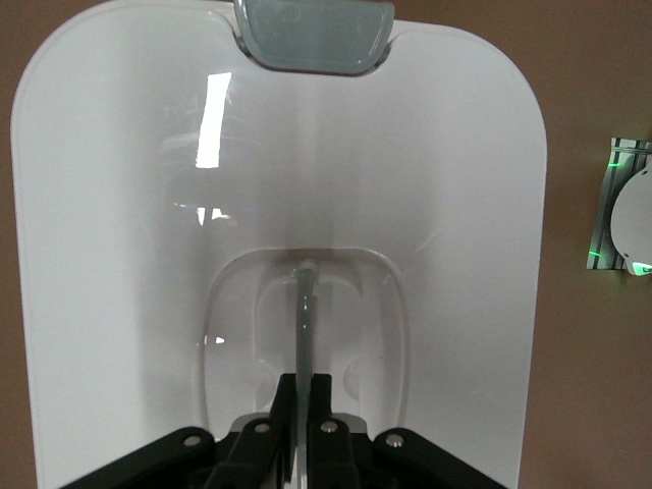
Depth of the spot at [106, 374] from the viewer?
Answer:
Roughly 0.18m from the viewpoint.
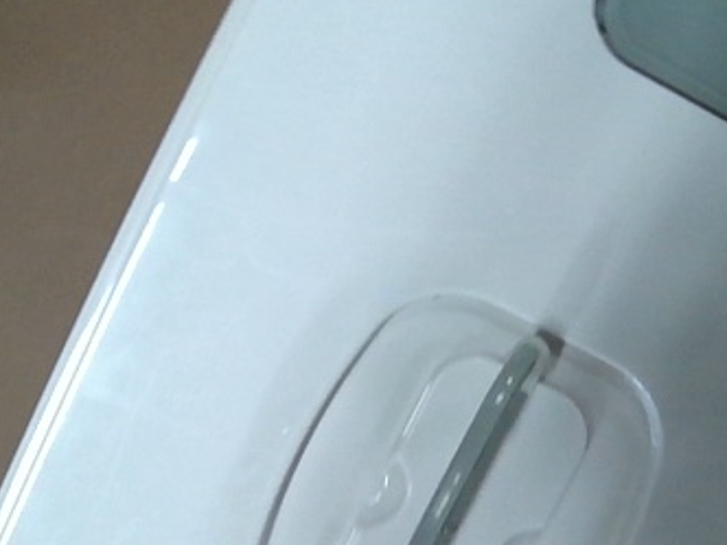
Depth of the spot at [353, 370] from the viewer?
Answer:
Roughly 0.25m from the viewpoint.
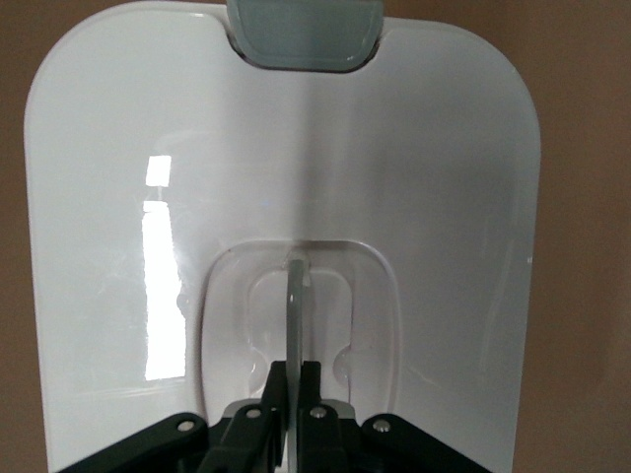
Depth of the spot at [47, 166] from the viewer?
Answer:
Roughly 0.17m from the viewpoint.
